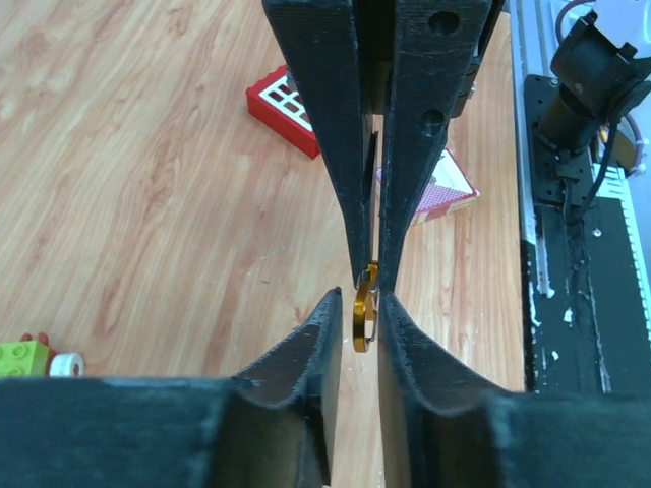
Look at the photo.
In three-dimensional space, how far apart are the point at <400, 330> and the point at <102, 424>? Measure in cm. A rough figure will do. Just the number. 8
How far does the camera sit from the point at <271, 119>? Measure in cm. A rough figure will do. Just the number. 48
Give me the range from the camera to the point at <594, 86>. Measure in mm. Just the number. 393
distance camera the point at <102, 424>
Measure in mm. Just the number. 34
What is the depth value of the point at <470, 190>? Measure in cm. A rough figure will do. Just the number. 44
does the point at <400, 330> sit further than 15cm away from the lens no
